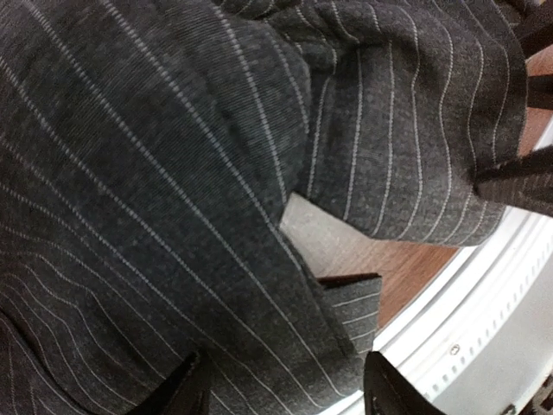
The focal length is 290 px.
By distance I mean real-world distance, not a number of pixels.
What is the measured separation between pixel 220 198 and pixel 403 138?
57 millimetres

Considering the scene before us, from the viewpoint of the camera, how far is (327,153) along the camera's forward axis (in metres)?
0.08

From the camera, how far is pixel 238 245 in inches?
2.79

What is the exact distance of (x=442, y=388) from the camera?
0.20 metres

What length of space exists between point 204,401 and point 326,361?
0.160 ft

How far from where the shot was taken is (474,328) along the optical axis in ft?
0.63

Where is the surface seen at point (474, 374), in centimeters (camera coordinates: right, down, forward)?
(19.0, 15.7, 21.6)

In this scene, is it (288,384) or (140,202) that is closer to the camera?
(140,202)

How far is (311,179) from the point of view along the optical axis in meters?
0.09

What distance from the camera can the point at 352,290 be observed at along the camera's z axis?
14.0cm

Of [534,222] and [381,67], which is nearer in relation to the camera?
[381,67]

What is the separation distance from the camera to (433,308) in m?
0.17

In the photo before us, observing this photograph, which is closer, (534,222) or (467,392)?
(534,222)

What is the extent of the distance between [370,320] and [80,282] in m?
0.14

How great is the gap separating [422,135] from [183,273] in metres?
0.08

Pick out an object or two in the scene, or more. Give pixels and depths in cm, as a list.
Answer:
- turned-up cuff [349,298]: 14.0 cm

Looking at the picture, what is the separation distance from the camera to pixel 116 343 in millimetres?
85

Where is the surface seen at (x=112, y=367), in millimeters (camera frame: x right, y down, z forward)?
(-62, 55, 83)
